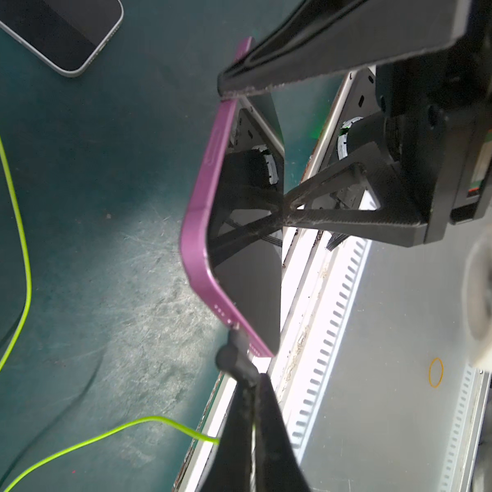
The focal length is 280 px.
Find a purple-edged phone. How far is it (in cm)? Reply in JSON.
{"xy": [232, 226], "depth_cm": 10.1}
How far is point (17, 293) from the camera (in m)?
0.19
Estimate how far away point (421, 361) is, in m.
0.42
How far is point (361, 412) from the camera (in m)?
0.36
